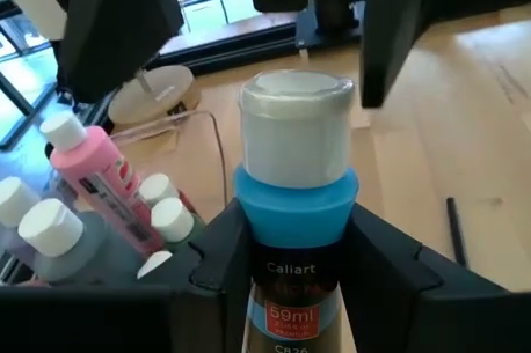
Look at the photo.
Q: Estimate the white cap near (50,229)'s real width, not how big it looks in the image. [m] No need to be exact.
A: I'd say 0.03 m.
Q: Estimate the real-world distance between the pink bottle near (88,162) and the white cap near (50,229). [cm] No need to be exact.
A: ~10 cm
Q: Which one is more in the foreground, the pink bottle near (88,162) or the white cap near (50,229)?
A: The closer one is the white cap.
